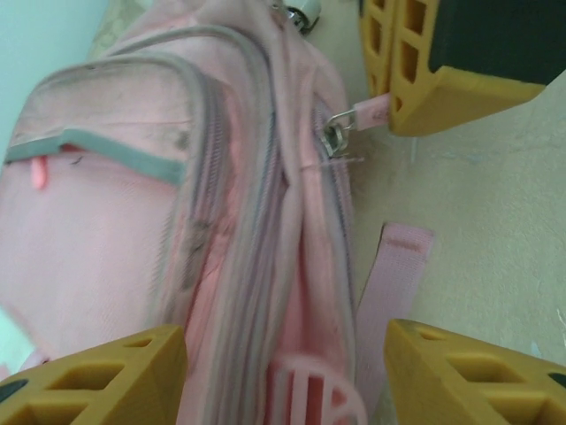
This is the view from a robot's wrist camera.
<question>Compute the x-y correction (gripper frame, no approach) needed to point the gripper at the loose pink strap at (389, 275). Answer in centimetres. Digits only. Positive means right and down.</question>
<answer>[5.8, 4.1]</answer>
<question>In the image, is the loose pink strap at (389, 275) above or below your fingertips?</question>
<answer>above</answer>
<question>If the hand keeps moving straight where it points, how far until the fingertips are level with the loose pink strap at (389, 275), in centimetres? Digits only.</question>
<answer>8.3</answer>
